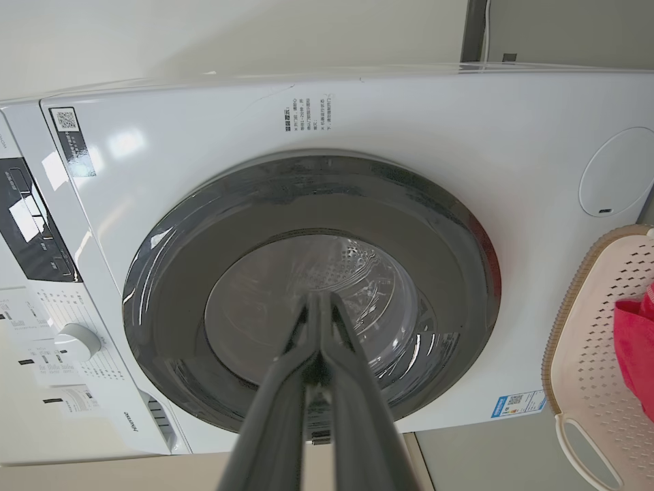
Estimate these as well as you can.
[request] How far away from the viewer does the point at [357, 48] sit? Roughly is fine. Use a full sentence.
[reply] The point at [357, 48] is at a depth of 85 centimeters.
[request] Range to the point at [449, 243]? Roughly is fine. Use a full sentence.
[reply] Along the camera's viewing axis, the point at [449, 243] is 42 centimeters out.
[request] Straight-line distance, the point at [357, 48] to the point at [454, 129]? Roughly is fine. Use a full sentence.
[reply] The distance separating the point at [357, 48] and the point at [454, 129] is roughly 58 centimeters.
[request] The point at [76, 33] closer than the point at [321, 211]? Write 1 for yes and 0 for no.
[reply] 0
